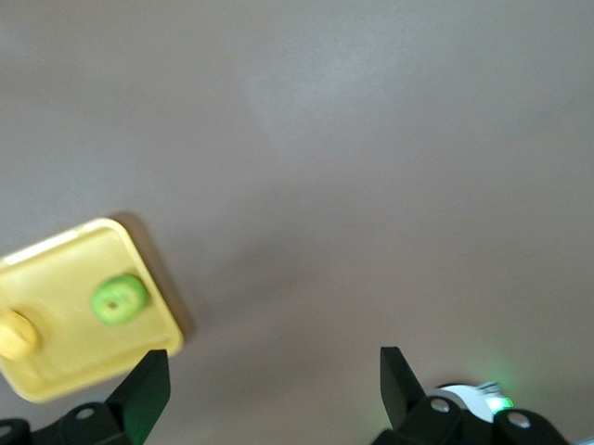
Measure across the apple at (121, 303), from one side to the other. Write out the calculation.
Physical size: about 7.2 cm
Edges: (107, 281), (131, 319)
Apparent size = sqrt((131 - 107)^2 + (319 - 281)^2) = 45 px
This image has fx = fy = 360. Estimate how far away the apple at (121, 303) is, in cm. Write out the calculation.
Distance = focal length * physical size / apparent size = 360 * 7.2 / 45 = 57.6 cm
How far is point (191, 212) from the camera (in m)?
0.600
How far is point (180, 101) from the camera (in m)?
0.556
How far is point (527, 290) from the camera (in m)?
0.628
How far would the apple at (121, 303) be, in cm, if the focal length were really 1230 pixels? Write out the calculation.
Distance = focal length * physical size / apparent size = 1230 * 7.2 / 45 = 196.8 cm
